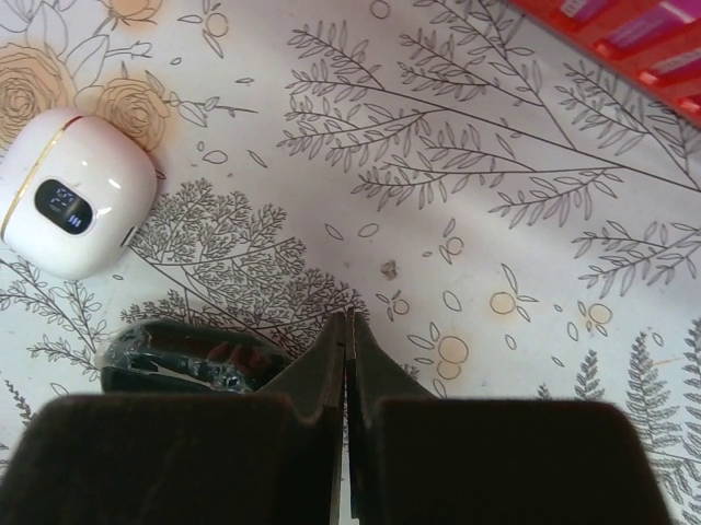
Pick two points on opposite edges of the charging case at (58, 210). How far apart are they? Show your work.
Real span ≈ 5.2 cm
Endpoints: (27, 258), (114, 128)
Apparent span = √((114 − 27)² + (258 − 128)²) = 156 px
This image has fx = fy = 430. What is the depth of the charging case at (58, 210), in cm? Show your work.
Depth = focal length × real span / apparent span = 430 × 5.2 / 156 = 14.3 cm
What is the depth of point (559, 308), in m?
0.150
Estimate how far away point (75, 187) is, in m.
0.132
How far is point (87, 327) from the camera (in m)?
0.164
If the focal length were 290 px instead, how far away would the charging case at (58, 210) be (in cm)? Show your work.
Depth = focal length × real span / apparent span = 290 × 5.2 / 156 = 9.7 cm
